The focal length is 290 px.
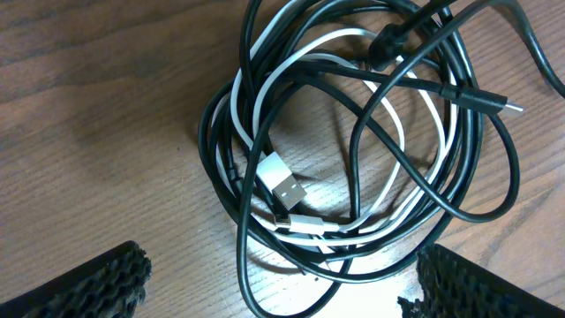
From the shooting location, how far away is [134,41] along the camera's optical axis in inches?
5.43

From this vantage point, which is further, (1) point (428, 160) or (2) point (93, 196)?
(1) point (428, 160)

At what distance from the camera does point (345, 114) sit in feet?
0.54

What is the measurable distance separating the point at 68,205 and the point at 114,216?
23 mm

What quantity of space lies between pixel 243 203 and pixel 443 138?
115mm

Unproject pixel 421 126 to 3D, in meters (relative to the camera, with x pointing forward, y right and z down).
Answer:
(0.172, 0.082, -0.020)

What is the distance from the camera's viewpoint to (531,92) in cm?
18.1

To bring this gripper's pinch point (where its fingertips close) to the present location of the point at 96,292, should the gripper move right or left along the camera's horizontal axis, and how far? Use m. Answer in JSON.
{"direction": "left", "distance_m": 0.048}

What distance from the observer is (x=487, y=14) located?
0.17 m

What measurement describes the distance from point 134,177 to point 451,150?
0.18 meters

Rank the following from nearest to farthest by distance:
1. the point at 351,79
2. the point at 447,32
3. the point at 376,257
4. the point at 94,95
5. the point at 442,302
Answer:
the point at 442,302, the point at 447,32, the point at 94,95, the point at 351,79, the point at 376,257

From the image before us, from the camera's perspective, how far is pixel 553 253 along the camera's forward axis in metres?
0.21

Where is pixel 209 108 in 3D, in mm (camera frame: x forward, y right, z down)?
(144, -38, -26)

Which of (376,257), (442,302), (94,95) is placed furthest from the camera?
(376,257)

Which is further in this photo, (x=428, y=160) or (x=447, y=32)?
(x=428, y=160)

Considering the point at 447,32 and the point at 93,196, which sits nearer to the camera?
the point at 447,32

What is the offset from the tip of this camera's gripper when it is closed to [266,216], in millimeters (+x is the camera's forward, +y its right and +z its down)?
(67, -9, -1)

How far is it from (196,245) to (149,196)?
0.123ft

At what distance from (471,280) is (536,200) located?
17.8cm

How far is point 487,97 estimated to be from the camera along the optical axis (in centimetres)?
12.0

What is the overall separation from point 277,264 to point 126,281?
9.8 cm

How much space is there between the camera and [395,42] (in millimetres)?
123

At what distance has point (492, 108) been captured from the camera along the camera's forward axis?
0.12m

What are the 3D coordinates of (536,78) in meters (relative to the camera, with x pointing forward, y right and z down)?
(0.180, 0.160, -0.052)

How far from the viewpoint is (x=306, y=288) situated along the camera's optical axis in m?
0.18

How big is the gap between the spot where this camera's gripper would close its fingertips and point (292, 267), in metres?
0.09

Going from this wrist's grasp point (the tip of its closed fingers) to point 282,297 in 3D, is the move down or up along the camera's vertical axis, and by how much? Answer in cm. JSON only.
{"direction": "down", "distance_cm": 5.1}
